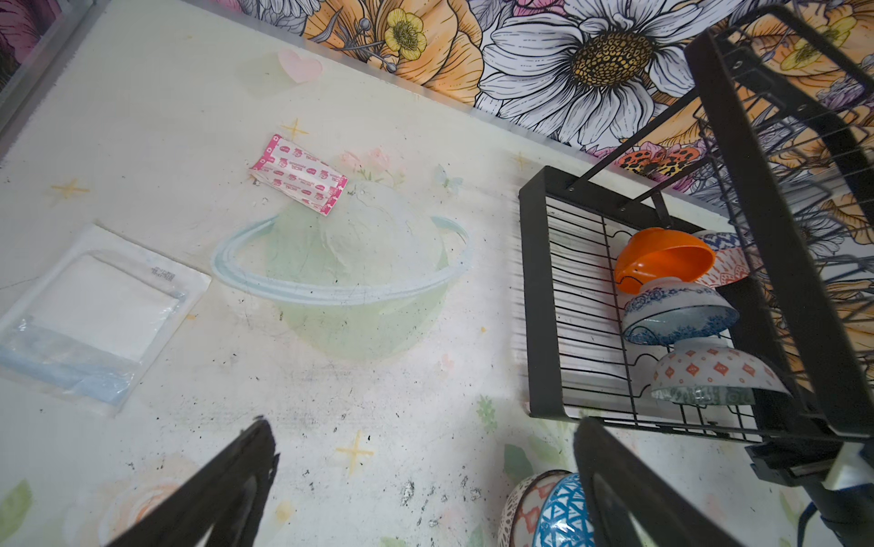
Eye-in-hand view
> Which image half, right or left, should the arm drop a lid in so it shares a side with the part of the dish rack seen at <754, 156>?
Right
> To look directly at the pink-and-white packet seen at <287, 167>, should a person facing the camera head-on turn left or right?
Right
